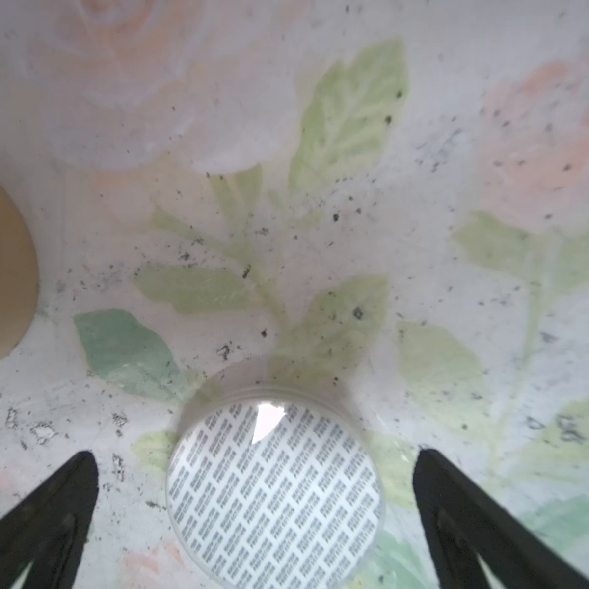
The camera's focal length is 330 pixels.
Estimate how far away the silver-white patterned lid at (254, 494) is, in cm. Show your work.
Actual size ≈ 8.2 cm
Edges: (167, 494), (381, 494)
Apparent size = 381 − 167 = 214 px
Depth = focal length × actual size ÷ apparent size = 330 × 8.2 ÷ 214 = 12.6 cm
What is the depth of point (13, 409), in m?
0.14
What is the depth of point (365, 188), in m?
0.11
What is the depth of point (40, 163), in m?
0.12
